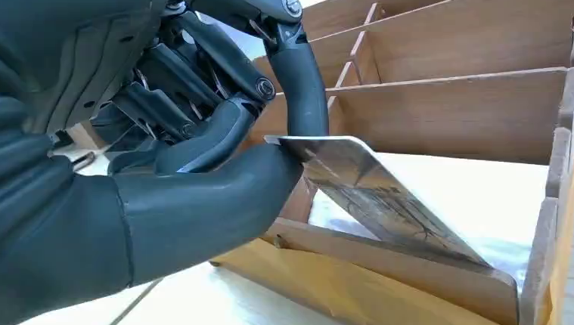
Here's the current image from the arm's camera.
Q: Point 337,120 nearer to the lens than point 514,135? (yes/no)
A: no
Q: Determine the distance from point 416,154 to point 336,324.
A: 101 mm
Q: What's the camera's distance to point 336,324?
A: 177 mm
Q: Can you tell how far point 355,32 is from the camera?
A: 204 mm
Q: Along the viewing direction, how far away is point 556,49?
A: 162 mm
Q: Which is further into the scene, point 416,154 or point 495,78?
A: point 416,154
